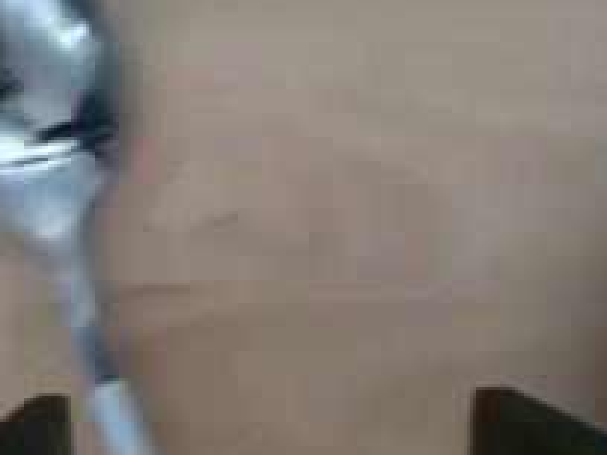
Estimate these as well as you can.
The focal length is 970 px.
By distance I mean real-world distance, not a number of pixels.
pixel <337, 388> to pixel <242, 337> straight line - 2cm.
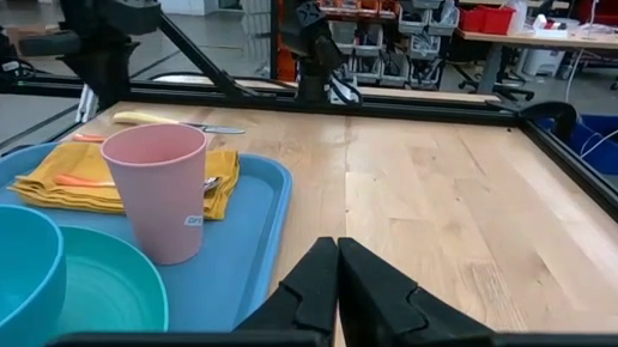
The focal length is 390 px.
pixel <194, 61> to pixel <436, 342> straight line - 72cm.
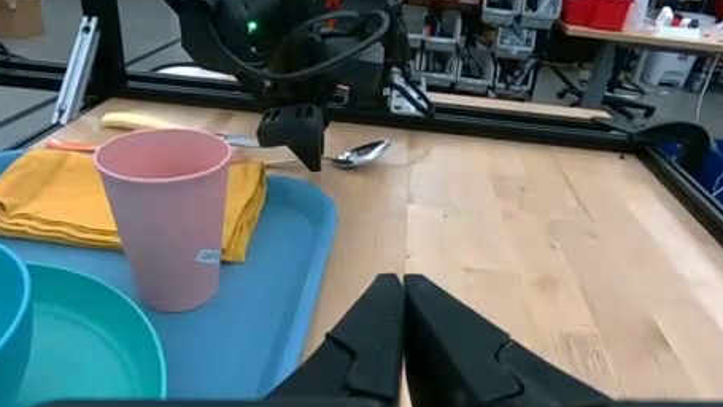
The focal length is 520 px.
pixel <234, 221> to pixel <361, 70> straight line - 19cm.
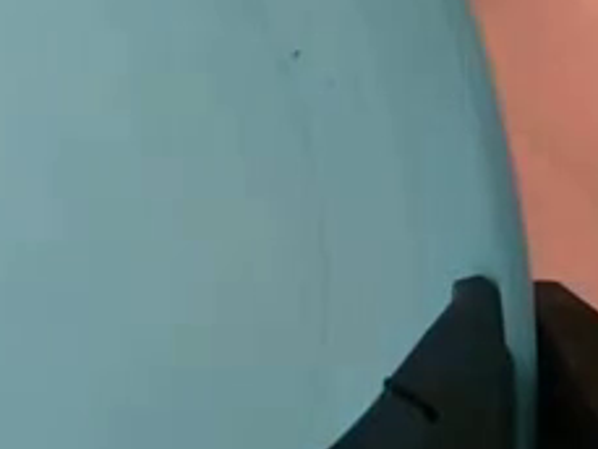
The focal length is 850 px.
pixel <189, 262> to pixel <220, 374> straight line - 2cm.
